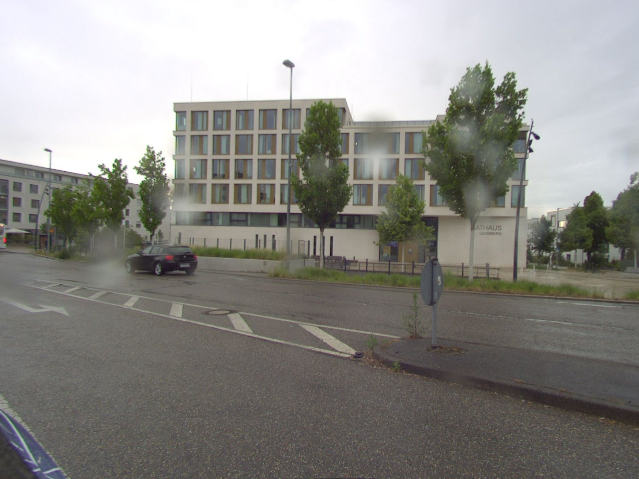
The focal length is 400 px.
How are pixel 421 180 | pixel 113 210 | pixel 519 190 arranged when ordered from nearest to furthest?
pixel 519 190 → pixel 113 210 → pixel 421 180

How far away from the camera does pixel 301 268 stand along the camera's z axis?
18550mm

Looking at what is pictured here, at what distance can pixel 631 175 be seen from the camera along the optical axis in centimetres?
5265

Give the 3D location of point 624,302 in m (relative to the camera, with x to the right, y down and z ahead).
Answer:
(8.10, 1.62, 10.28)

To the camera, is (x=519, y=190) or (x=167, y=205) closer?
(x=519, y=190)

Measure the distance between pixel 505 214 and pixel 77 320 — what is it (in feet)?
159

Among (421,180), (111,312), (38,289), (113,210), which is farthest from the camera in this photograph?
(421,180)

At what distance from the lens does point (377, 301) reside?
10.6 m

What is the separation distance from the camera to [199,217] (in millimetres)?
55882

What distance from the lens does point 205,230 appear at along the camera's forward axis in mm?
55118

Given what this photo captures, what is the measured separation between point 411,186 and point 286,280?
49.4ft

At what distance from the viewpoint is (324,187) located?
17.3 m

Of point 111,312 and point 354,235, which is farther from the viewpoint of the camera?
point 354,235

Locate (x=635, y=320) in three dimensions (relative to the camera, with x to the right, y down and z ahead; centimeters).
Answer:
(624, 155, 763)

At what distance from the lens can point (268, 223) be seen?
5417 centimetres

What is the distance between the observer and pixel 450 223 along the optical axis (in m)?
51.0

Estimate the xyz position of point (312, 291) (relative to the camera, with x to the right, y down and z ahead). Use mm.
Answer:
(-224, 1629, 12754)

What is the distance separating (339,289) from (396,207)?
1677 cm

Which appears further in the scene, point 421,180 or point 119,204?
point 421,180

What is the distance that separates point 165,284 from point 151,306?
590cm

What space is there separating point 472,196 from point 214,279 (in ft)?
37.1

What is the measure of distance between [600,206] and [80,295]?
77.8 m

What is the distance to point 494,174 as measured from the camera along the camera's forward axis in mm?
13988
